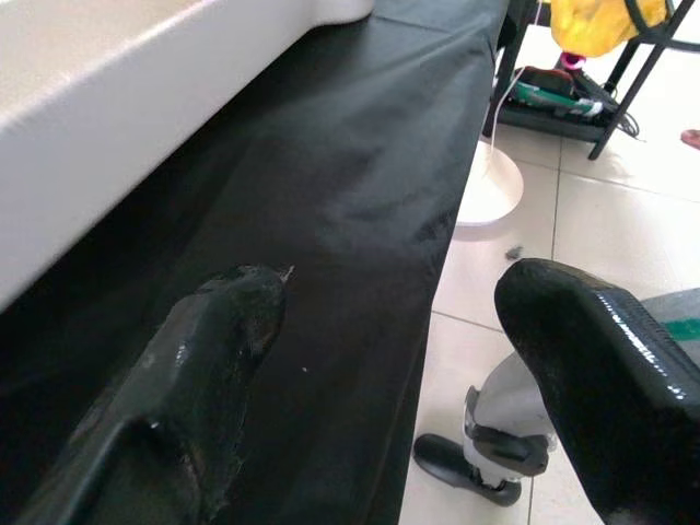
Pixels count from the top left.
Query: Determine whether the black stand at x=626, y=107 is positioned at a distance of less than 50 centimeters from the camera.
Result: no
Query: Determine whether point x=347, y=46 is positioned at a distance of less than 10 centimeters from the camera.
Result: no
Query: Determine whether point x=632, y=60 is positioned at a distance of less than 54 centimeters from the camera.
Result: no
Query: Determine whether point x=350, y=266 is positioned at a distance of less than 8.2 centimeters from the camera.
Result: no
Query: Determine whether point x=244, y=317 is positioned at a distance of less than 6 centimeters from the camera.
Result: no
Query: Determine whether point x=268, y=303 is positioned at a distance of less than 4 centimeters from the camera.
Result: no
